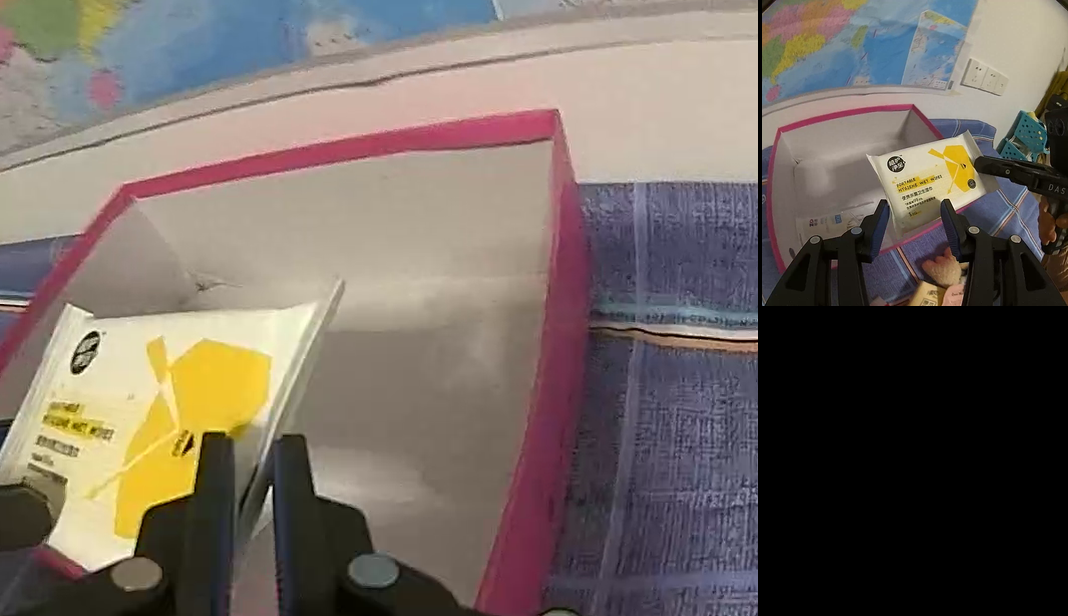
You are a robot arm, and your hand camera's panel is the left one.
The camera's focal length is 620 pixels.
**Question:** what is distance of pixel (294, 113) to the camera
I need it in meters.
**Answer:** 0.360 meters.

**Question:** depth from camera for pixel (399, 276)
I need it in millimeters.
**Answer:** 385 millimeters.

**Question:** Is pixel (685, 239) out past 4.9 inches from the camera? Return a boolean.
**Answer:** True

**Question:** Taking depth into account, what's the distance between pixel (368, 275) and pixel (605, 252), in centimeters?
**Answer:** 14.8 centimeters.

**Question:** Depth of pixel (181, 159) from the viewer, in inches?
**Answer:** 16.7 inches.

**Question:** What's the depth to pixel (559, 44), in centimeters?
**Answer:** 28.8 centimeters.

